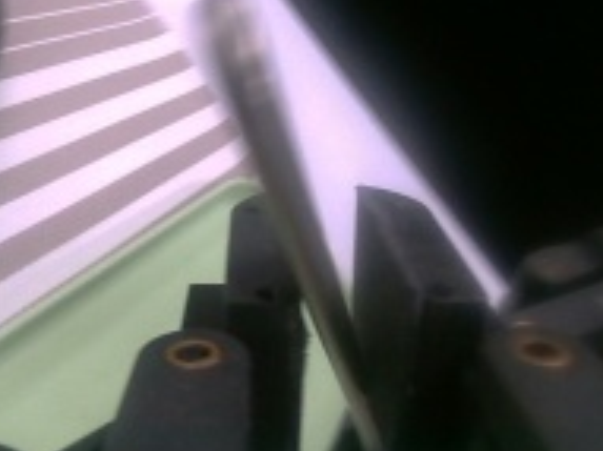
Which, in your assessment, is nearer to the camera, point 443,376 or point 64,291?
point 443,376

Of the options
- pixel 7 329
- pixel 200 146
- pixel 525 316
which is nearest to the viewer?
pixel 525 316

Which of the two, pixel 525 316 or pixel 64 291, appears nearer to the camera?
pixel 525 316

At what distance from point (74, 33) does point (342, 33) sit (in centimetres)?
25.6

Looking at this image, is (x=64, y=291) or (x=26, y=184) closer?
(x=64, y=291)

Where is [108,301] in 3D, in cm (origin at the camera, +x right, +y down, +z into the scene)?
(-6.8, 2.7, 23.7)

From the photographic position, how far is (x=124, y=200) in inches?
10.82

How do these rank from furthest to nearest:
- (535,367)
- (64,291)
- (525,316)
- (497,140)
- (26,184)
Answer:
(497,140)
(26,184)
(64,291)
(525,316)
(535,367)

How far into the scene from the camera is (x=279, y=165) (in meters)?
0.080

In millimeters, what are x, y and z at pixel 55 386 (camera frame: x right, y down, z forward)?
(-76, 50, 205)

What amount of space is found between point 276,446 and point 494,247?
461 millimetres

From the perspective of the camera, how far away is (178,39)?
0.368 m

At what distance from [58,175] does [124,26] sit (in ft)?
0.378

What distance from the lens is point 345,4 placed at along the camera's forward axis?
1.672 feet

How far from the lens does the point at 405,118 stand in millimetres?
520

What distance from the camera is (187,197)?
0.307m

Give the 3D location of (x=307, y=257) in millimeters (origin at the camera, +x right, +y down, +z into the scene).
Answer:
(1, 4, 88)

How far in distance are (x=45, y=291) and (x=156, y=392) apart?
17.0cm

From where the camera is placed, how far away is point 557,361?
0.077 m

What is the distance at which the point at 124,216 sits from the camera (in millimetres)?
271

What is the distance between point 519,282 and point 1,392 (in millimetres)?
144

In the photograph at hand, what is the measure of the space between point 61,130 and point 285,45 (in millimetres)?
237

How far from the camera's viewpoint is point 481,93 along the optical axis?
0.491m
